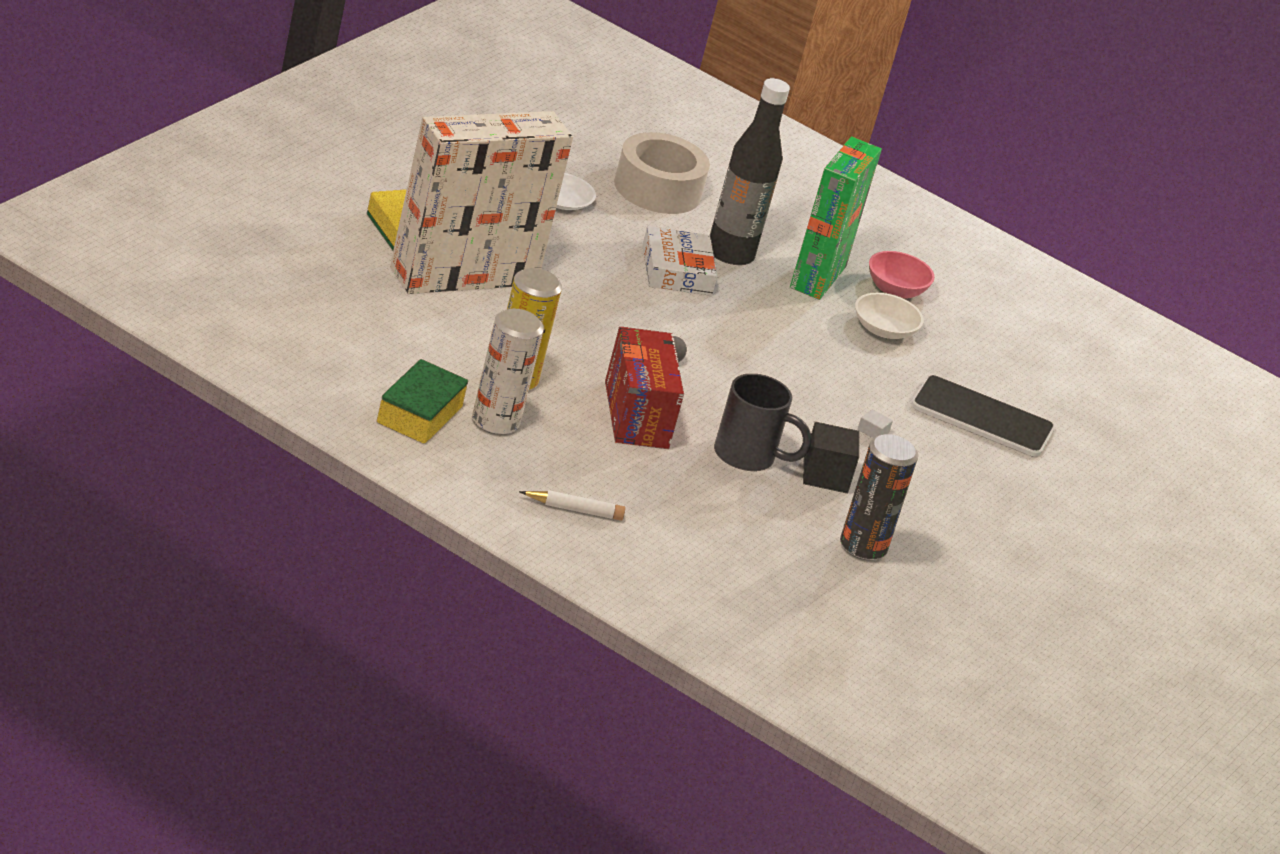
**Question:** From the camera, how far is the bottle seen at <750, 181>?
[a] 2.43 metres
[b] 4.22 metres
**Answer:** b

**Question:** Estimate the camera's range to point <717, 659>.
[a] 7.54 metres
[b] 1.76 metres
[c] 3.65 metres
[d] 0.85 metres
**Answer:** c

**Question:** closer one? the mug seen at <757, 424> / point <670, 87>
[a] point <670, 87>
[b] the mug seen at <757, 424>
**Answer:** b

